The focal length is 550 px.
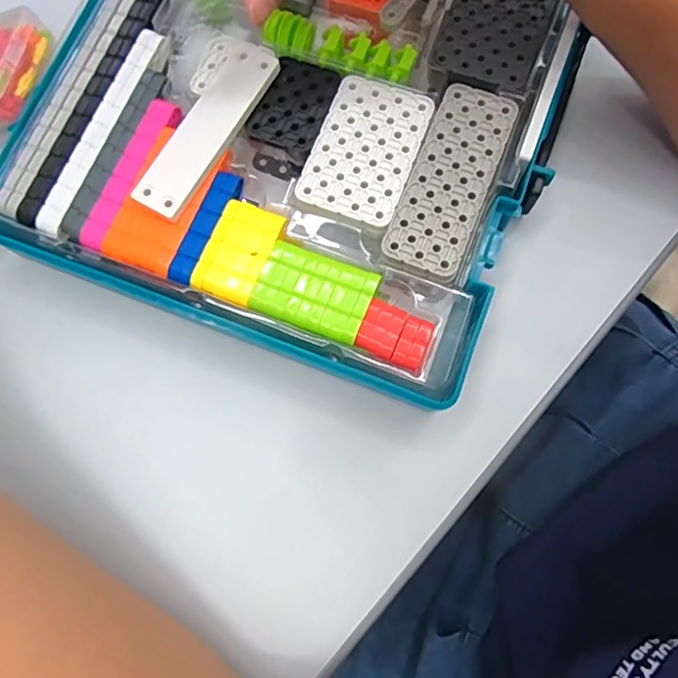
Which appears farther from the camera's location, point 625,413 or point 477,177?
point 625,413

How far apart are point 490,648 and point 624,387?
0.705 ft

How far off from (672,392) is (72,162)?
16.91 inches

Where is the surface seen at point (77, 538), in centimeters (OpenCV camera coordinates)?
(-12.7, 9.7, 26.7)

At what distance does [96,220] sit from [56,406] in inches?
4.01

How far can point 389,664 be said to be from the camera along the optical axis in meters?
0.405

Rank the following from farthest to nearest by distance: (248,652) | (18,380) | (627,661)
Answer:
(18,380), (248,652), (627,661)

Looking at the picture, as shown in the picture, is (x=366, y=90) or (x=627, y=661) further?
(x=366, y=90)

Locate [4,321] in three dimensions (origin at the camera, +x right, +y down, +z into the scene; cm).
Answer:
(-18.7, -1.0, 30.5)

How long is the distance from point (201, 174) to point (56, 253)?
0.082 meters

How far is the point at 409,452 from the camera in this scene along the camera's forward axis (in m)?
0.285

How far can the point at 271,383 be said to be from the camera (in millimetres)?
294

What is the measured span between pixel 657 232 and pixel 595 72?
10.4cm

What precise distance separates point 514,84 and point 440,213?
8.1 cm

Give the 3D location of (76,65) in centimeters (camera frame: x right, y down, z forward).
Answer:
(-13.9, -14.5, 28.9)

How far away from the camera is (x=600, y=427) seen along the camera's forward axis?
1.365 feet

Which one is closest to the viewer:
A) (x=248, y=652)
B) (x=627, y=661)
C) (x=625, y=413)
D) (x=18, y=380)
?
(x=627, y=661)

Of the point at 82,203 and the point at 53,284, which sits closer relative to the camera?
the point at 82,203

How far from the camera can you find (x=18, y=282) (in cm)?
30.9

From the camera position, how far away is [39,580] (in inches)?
8.70

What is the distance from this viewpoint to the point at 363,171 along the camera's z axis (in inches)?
10.82

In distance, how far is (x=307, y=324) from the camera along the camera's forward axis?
26.2 cm

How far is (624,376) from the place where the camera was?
428 millimetres
